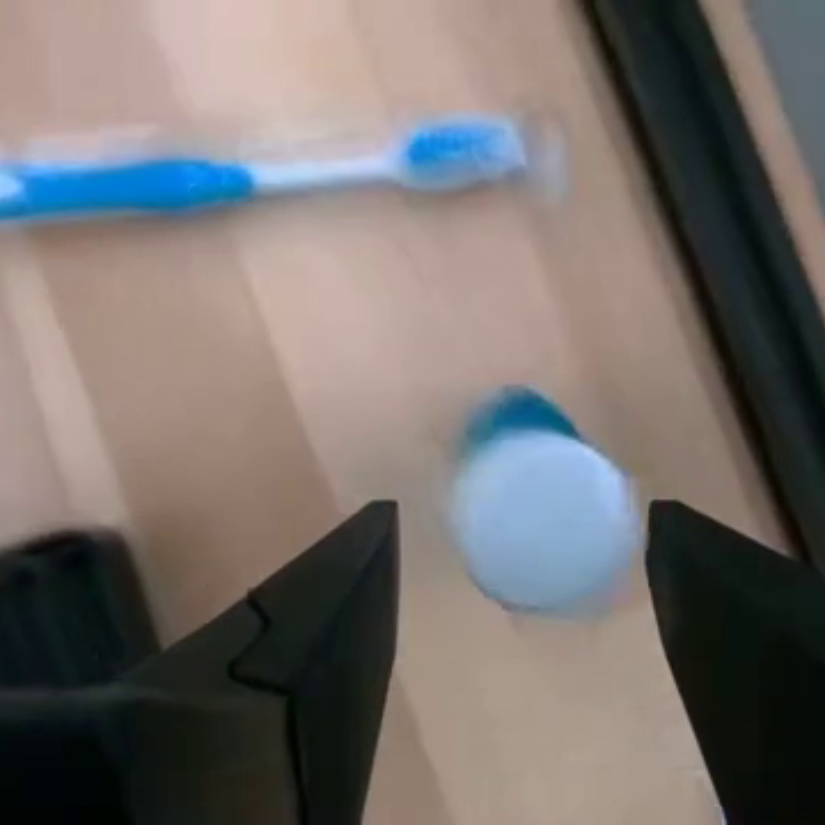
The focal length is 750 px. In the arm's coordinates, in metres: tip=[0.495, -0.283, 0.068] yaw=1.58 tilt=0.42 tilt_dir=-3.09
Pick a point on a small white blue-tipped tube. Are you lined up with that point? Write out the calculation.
Small white blue-tipped tube: pixel (539, 509)
Going straight down, the gripper lands at: (533, 532)
Offset right in the picture ≈ 0.000 m
Offset up in the picture ≈ 0.005 m
Picture right, in the arm's axes = (cos(yaw), sin(yaw)) = (cos(1.58), sin(1.58)) = (-0.009, 1.000)
Picture up, in the arm's axes = (-sin(yaw), cos(yaw)) = (-1.000, -0.009)
Move = offset right × picture right + offset up × picture up = 0.000 × (-0.009, 1.000) + 0.005 × (-1.000, -0.009) = (-0.005, 0.000) m
New position = tip + move = (0.495, -0.283) + (-0.005, 0.000) = (0.490, -0.283) m
Distance to move = √((-0.005)² + 0.000²) = 0.005 m
Lined up (within 0.02 m)? 0.005 < 0.02, so yes
